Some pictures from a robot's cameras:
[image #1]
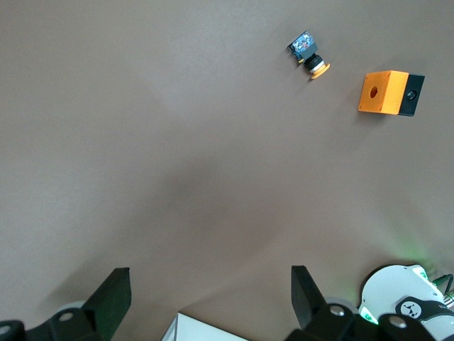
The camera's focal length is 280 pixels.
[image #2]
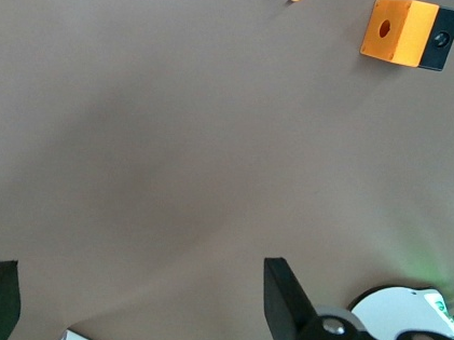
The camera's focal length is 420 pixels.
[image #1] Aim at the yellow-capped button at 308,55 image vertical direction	Up
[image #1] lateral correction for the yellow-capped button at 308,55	Right
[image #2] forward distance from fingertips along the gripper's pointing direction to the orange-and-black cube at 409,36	317 mm
